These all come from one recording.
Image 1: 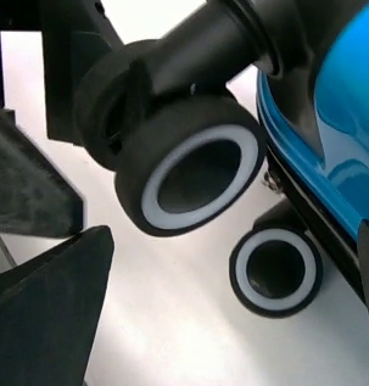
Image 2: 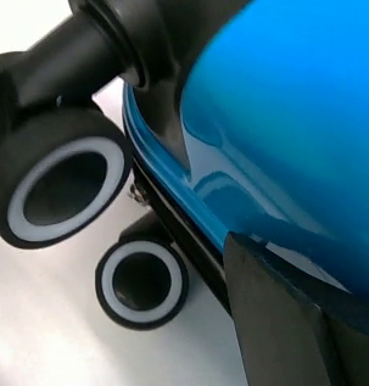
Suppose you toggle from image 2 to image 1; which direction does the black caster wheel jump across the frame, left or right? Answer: right
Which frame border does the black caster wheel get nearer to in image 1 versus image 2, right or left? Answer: right
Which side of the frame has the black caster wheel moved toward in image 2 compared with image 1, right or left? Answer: left
